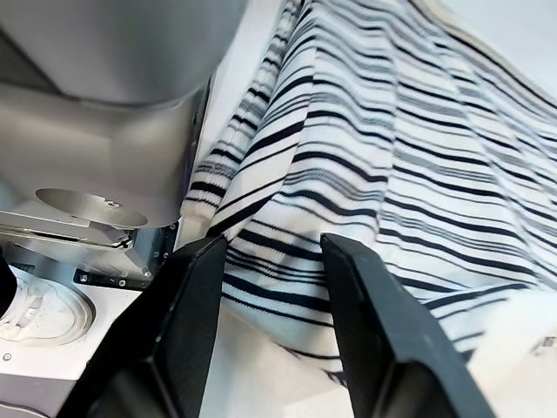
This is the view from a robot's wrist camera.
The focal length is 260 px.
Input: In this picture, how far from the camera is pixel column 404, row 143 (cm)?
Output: Roughly 15.4 centimeters.
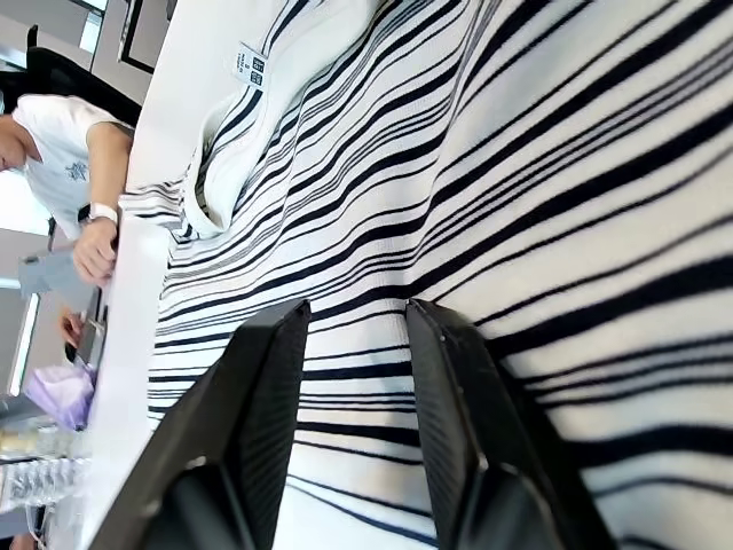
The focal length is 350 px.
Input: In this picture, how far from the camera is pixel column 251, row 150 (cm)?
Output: Roughly 22.6 centimeters.
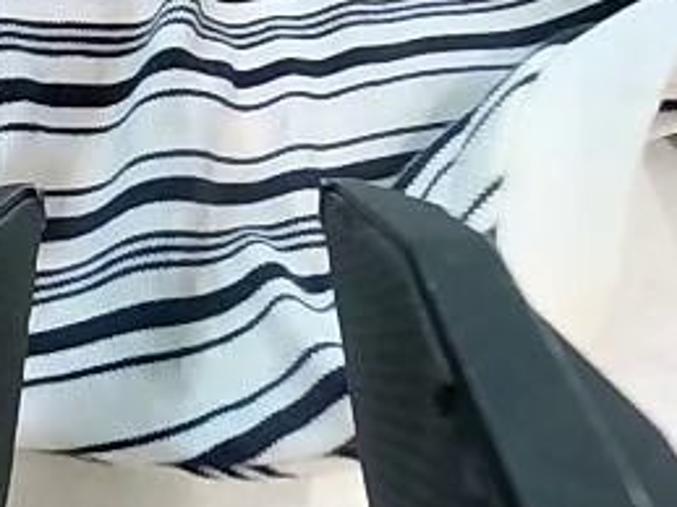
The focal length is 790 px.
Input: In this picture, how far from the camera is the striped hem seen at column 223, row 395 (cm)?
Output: Roughly 12.5 centimeters.
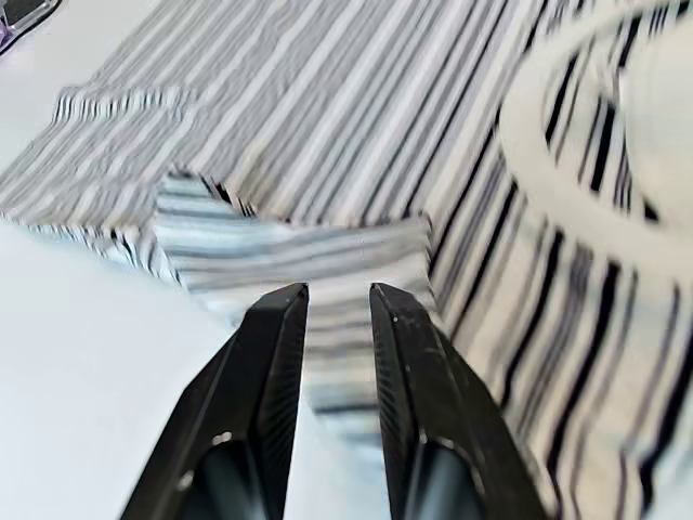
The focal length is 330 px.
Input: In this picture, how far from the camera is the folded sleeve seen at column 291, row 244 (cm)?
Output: Roughly 15.9 centimeters.
